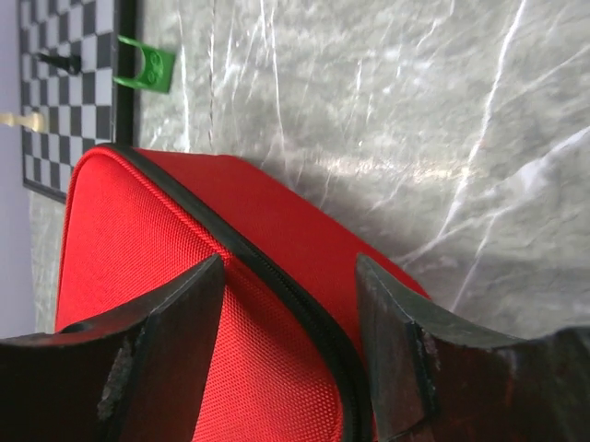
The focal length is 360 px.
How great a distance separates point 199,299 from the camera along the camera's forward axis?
0.369 feet

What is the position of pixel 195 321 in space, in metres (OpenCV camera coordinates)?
(-0.032, 0.031, 0.109)

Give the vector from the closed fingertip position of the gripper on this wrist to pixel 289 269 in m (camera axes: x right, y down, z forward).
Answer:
(0.000, 0.003, 0.005)

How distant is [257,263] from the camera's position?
0.145 m

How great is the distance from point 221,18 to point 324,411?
0.283 m

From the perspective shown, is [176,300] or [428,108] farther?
[428,108]

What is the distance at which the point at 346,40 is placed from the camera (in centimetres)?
21.5

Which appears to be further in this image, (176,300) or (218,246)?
(218,246)

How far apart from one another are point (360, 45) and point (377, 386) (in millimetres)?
183

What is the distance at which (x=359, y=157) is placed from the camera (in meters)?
0.215

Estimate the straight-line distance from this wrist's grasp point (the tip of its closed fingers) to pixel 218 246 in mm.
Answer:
31

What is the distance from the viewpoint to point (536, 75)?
0.518ft

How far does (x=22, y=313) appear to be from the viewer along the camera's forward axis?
66.1 cm

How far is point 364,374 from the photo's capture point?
4.98 inches

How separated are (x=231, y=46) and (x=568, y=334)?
293 millimetres

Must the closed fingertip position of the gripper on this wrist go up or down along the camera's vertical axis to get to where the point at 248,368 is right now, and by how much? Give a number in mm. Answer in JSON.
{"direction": "down", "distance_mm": 41}

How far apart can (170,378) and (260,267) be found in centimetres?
6.0

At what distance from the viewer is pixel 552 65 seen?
15.4 cm

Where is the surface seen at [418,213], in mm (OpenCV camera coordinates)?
(62, -3, 195)

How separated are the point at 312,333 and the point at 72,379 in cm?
8.7

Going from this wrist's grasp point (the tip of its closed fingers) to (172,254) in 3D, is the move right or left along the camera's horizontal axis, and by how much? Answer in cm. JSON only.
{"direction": "left", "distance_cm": 5.4}

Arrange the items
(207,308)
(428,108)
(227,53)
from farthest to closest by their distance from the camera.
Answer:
1. (227,53)
2. (428,108)
3. (207,308)

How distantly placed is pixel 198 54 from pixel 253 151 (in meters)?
0.107

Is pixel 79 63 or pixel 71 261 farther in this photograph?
pixel 79 63

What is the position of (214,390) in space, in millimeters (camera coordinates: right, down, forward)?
(-38, 75, 156)

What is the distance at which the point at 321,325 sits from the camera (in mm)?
131

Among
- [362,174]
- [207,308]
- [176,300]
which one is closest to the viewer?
[176,300]
